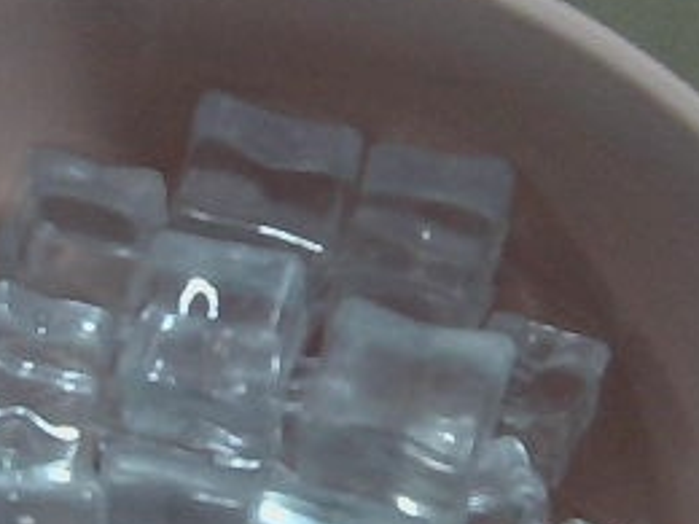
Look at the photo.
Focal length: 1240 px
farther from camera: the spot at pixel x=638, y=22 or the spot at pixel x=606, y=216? The spot at pixel x=638, y=22.
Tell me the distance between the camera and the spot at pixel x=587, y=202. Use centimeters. 17 cm.
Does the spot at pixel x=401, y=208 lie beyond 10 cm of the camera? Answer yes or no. Yes.
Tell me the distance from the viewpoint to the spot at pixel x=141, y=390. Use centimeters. 17 cm.
